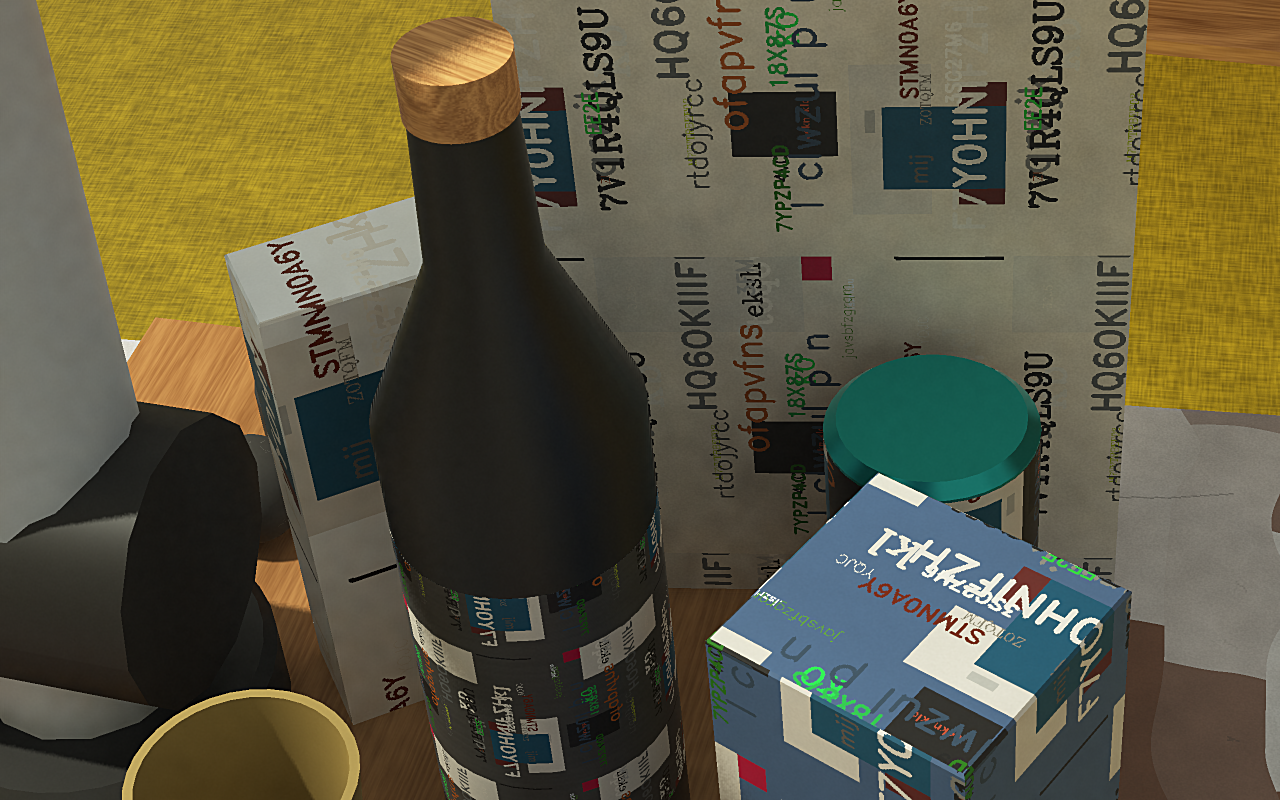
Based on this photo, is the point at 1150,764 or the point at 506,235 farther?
the point at 1150,764

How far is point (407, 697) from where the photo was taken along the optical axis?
2.793ft

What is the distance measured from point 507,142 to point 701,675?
0.955 feet

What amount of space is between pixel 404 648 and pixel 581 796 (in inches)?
4.88

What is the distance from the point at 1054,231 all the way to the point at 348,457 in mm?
227

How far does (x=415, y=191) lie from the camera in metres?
0.629

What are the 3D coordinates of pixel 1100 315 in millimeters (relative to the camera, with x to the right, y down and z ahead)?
(144, -26, 785)

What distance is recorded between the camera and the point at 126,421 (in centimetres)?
76.0

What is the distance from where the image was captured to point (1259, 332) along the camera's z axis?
6.235 ft

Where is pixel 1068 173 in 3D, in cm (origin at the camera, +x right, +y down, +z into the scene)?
(12.8, -6.8, 75.0)

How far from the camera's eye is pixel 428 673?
723 millimetres

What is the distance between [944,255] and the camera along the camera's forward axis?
77.5 cm

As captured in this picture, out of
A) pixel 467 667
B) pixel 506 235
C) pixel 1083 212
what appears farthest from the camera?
pixel 1083 212

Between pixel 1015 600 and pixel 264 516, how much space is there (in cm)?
38.0

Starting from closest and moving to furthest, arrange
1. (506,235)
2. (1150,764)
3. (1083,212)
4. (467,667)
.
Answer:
(506,235), (467,667), (1083,212), (1150,764)

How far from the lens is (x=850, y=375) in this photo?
0.812 metres

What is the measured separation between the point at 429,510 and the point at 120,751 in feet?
0.641

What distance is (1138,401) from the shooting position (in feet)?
6.082

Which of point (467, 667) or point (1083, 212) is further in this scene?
point (1083, 212)

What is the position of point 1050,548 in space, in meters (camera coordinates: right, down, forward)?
(0.140, 0.050, 0.854)

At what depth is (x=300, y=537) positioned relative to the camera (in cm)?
81.6

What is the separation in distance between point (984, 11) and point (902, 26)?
24mm

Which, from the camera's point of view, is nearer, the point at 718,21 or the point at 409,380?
the point at 409,380
